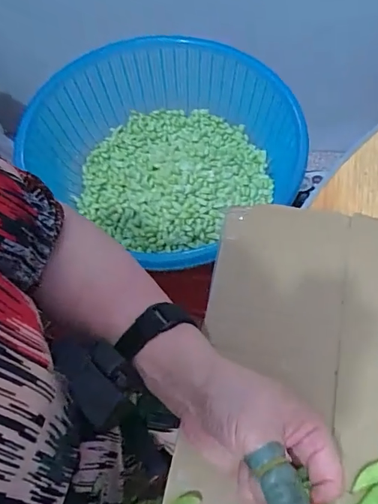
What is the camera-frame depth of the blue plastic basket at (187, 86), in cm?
71.1
